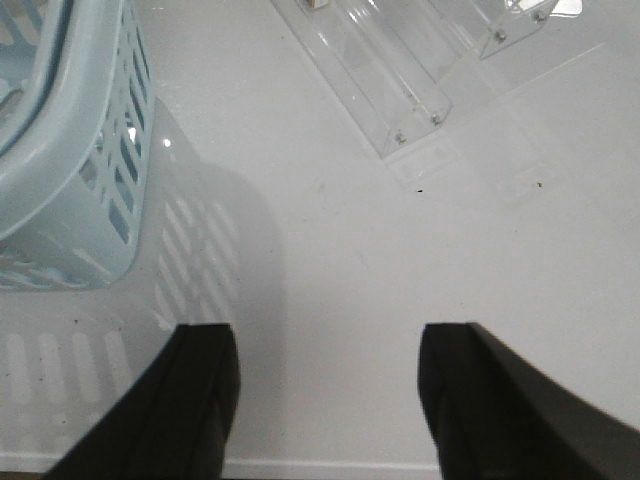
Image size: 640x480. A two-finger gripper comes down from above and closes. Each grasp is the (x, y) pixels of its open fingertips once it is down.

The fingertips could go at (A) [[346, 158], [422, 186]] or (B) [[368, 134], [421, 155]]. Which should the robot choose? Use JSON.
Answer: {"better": "B", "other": "misses"}

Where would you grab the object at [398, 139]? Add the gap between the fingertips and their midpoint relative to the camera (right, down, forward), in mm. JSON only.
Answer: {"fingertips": [[380, 106], [407, 167]], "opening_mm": 54, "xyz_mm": [56, -68, 361]}

